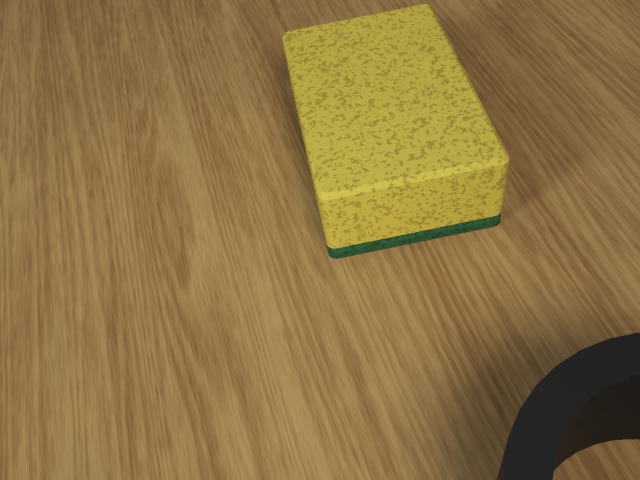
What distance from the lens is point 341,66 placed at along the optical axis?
0.292 metres

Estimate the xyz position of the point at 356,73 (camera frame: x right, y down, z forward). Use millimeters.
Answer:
(16, -73, 287)

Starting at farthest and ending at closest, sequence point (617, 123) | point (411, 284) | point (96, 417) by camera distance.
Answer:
1. point (617, 123)
2. point (411, 284)
3. point (96, 417)

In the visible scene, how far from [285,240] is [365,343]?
63 mm

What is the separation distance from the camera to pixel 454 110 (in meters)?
0.265

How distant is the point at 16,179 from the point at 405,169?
0.204 m

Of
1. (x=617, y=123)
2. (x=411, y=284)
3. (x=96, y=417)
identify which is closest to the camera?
(x=96, y=417)

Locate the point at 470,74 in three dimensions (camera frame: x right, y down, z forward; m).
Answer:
(0.079, -0.086, 0.340)

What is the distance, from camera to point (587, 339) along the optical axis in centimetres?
23.7

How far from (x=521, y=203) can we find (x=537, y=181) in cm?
1.5

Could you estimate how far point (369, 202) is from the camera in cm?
24.9

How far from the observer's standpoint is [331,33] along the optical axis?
30.9cm

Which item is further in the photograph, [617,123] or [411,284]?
[617,123]

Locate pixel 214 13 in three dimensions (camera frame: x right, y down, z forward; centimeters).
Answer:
(-6.6, -14.1, 40.7)

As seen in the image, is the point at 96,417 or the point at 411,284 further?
the point at 411,284

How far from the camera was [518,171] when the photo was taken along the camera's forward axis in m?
0.293

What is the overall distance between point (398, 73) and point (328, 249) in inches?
3.29

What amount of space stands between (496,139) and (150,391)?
16.3 cm

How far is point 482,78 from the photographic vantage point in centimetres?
33.7

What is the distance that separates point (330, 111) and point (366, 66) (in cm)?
3.3

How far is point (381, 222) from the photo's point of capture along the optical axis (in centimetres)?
25.9

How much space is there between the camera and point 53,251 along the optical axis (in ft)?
0.971
